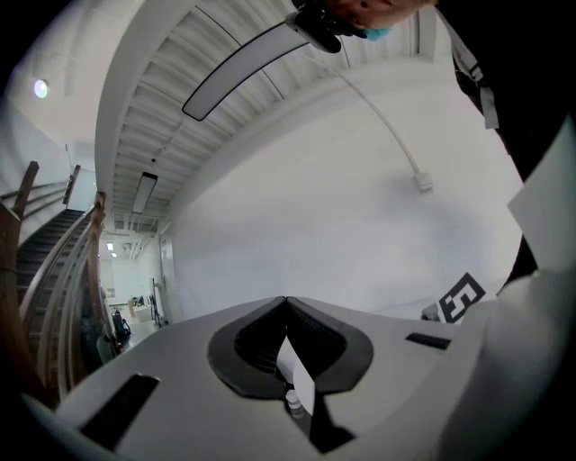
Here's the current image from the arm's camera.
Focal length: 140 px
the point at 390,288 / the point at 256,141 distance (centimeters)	146.1
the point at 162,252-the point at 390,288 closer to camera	point at 390,288
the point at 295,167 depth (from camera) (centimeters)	86.9
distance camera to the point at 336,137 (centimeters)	73.9
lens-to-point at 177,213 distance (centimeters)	189.1
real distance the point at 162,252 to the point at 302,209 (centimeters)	314.2
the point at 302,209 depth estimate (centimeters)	82.4
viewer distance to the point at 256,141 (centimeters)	109.1
